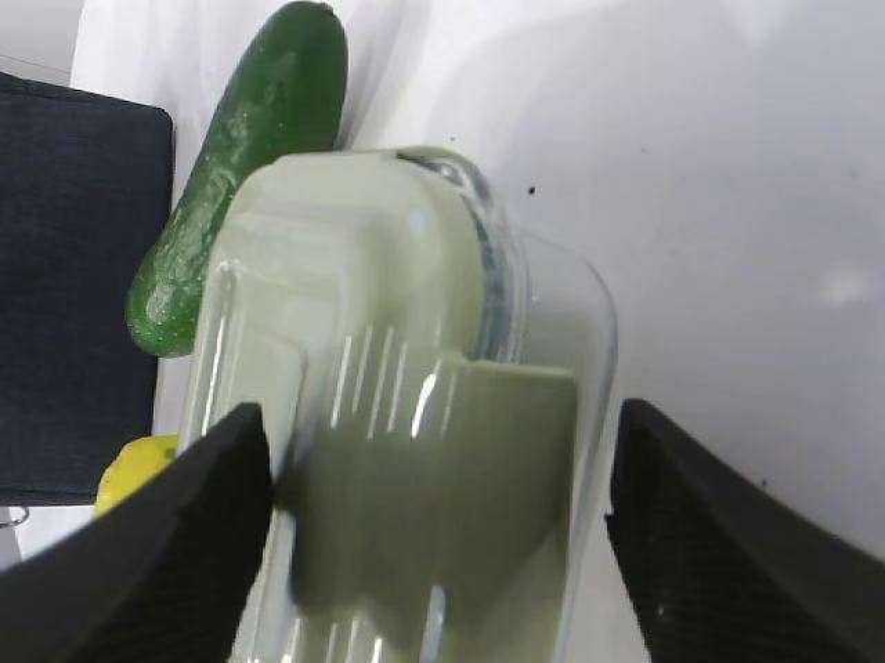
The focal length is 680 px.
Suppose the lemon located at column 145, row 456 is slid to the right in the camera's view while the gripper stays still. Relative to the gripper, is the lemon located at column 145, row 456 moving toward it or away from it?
Toward it

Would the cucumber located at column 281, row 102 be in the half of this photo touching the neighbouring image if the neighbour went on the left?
Yes

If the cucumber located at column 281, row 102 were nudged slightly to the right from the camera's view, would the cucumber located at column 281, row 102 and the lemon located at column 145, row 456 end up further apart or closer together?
Further apart

